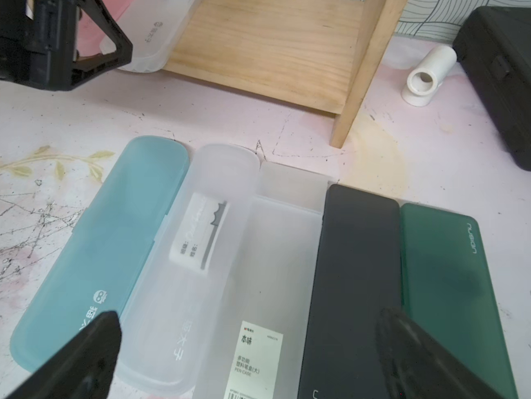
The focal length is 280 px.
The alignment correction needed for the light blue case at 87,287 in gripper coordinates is 13.7 centimetres to the left and 10.3 centimetres down.
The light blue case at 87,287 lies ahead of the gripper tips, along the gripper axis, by 10.4 centimetres.
